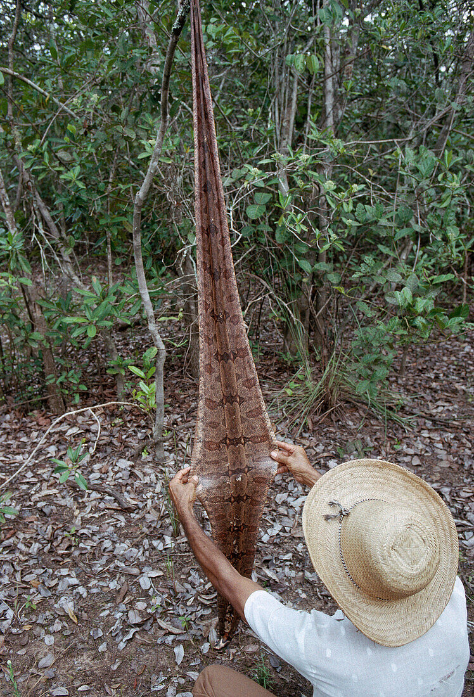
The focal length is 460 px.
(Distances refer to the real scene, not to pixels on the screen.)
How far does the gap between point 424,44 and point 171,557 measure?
13.2 feet

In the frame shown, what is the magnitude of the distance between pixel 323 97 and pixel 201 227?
9.19ft

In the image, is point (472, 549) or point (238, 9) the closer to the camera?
point (472, 549)

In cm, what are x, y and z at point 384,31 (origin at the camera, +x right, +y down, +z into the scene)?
(102, -218, 318)

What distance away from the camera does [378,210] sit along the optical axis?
9.47 feet

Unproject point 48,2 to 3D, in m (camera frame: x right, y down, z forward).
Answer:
(-1.42, -2.60, 3.46)

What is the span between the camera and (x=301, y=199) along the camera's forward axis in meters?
3.09

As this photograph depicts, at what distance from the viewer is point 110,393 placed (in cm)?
364

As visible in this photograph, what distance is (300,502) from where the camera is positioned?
290cm

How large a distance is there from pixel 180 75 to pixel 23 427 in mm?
2573

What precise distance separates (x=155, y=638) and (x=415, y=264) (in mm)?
2615

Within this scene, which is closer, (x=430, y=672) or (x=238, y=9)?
(x=430, y=672)

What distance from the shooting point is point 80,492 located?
9.34 ft

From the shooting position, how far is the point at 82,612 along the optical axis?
86.6 inches

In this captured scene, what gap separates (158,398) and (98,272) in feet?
11.6

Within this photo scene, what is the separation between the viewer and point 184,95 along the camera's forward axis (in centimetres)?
287

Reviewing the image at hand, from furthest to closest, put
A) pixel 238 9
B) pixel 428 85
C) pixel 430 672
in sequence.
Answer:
pixel 428 85
pixel 238 9
pixel 430 672

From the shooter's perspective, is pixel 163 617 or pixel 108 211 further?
pixel 108 211

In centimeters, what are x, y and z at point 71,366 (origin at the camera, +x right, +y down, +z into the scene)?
(-138, 15, 383)

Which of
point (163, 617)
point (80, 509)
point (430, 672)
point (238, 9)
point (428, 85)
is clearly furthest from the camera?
point (428, 85)

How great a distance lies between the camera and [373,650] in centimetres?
122

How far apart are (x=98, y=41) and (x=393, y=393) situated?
326cm

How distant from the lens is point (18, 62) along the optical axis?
159 inches
